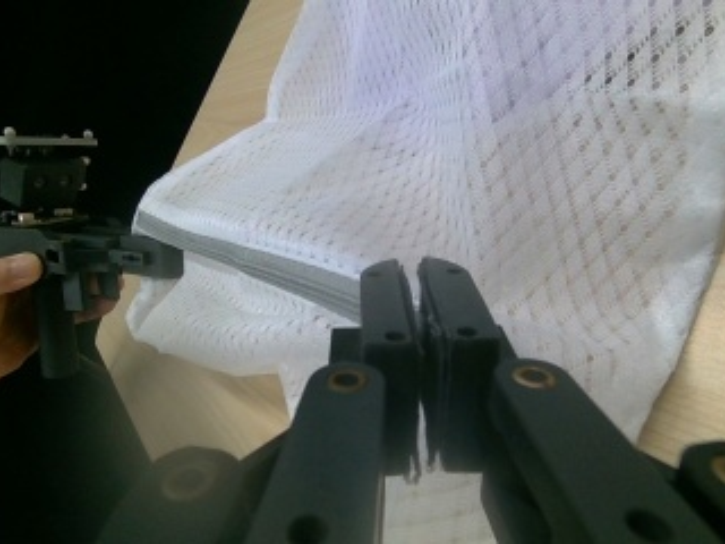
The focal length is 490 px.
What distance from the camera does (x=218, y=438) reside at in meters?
0.280

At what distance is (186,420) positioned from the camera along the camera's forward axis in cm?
31.7

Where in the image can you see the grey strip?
(259, 266)

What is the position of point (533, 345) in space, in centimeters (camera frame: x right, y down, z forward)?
(4.9, 2.1, 14.0)

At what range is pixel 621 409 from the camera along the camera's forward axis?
12.2 cm

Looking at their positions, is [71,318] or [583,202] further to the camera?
[71,318]

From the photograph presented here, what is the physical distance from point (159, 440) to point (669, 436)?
0.314 meters

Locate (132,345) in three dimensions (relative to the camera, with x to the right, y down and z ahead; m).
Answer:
(-0.206, 0.066, 0.440)

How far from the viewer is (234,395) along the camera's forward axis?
283 millimetres

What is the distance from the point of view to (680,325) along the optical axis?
5.11 inches

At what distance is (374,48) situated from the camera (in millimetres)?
248

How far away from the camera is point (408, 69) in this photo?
9.24 inches

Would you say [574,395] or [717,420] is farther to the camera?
[717,420]

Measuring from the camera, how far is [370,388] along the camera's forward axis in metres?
0.067

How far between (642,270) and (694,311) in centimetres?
1.9

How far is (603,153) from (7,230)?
29.5 centimetres

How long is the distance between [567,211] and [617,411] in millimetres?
63

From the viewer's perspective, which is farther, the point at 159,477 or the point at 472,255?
the point at 472,255
